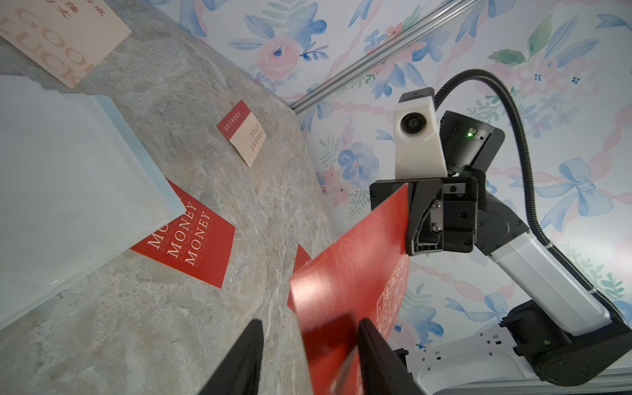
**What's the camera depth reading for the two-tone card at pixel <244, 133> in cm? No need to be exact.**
46cm

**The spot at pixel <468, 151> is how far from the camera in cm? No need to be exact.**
26cm

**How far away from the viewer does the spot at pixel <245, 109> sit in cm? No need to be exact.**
49cm

